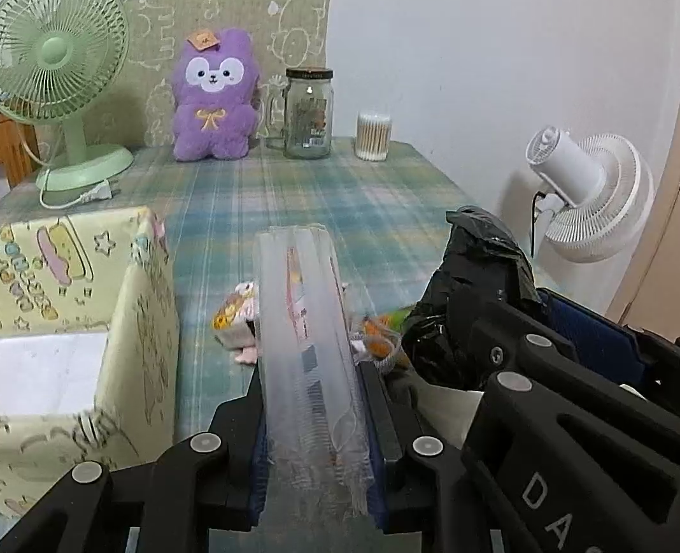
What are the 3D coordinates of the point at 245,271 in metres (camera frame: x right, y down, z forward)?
(-0.082, -0.005, 0.335)

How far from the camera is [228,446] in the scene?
0.07 meters

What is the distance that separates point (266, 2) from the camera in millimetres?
533

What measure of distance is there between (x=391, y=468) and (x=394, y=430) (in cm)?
1.2

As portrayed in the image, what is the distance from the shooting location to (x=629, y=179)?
573mm

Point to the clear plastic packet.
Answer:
(305, 333)

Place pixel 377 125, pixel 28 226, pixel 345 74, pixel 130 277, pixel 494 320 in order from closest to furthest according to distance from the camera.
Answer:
pixel 494 320 < pixel 130 277 < pixel 28 226 < pixel 377 125 < pixel 345 74

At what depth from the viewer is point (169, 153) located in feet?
1.95

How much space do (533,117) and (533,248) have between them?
0.30m

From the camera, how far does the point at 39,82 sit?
34.0 cm

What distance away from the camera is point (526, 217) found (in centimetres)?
90.7

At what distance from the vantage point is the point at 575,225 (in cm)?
67.0

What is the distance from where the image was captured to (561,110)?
2.476 feet

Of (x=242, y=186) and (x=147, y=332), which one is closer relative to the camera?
(x=147, y=332)

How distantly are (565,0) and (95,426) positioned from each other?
1.01 metres

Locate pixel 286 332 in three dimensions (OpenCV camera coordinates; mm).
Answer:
(-15, 16, 110)

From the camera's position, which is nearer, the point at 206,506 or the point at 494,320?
the point at 206,506

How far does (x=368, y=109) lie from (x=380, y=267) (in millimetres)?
444

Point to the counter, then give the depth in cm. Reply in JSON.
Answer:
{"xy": [308, 199], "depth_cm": 46.7}
